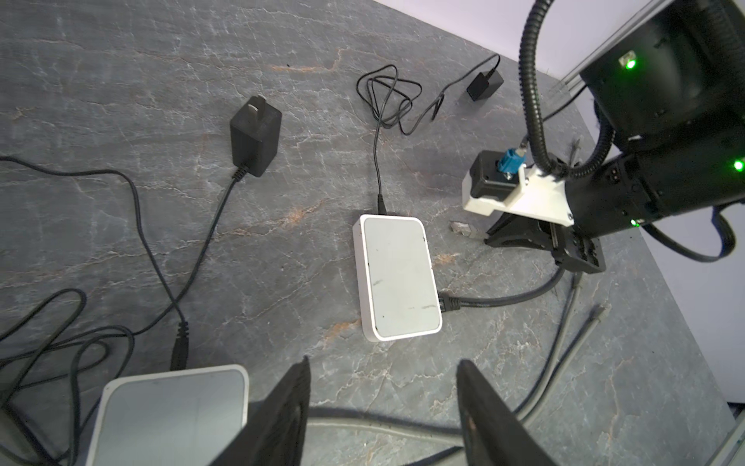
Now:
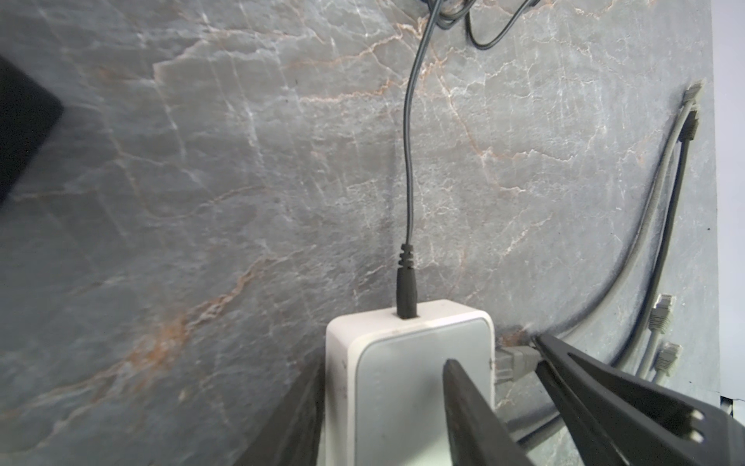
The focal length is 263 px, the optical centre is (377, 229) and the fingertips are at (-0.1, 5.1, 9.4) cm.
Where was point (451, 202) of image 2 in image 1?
[401, 190]
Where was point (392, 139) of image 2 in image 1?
[371, 165]
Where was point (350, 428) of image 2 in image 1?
[364, 243]
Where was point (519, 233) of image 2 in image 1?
[442, 208]
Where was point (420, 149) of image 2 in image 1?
[383, 169]
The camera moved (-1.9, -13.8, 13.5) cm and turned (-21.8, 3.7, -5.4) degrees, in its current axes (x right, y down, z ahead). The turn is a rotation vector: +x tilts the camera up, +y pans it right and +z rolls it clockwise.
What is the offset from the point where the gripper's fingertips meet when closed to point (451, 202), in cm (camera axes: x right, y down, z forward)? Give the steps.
Match in image 1: (401, 190)
Lens distortion: small
Corrected for the turn = (401, 190) rotated by (21.8, -3.7, 5.4) degrees = (395, 78)
Disparity in y = 78 - 202 = -124 px
Pixels from centre = 78 - 229 = -151 px
Depth = (focal length * move down - pixels from centre * move ahead) / disparity = (263 * (-13.8) - (-151) * 13.5) / (-124) = (-3629.4 - (-2038.5)) / (-124) = -1590.9 / (-124) = 12.8 cm
Right of the camera = (x - centre x) * depth / focal length = (451 - 377) * 12.8 / 263 = 3.6 cm
Down from the camera = (y - centre y) * depth / focal length = (202 - 229) * 12.8 / 263 = -1.3 cm
From the fingertips = (right, down, depth) - fingertips = (3.6, -1.3, 12.8) - (-0.1, 5.1, 9.4) = (3.7, -6.4, 3.4) cm
Would closing now pinch that exact spot? no
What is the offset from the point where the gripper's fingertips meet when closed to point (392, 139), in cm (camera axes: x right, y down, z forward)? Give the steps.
Match in image 1: (371, 165)
Lens distortion: small
Corrected for the turn = (371, 165) rotated by (21.8, -3.7, 5.4) degrees = (364, 40)
Disparity in y = 40 - 139 = -99 px
Pixels from centre = 40 - 229 = -189 px
Depth = (focal length * move down - pixels from centre * move ahead) / disparity = (263 * (-13.8) - (-189) * 13.5) / (-99) = (-3629.4 - (-2551.5)) / (-99) = -1077.9 / (-99) = 10.9 cm
Right of the camera: about 0.6 cm
Down from the camera: about -3.5 cm
From the fingertips = (right, down, depth) - fingertips = (0.6, -3.5, 10.9) - (-0.1, 5.1, 9.4) = (0.7, -8.6, 1.5) cm
Would closing now pinch that exact spot? no
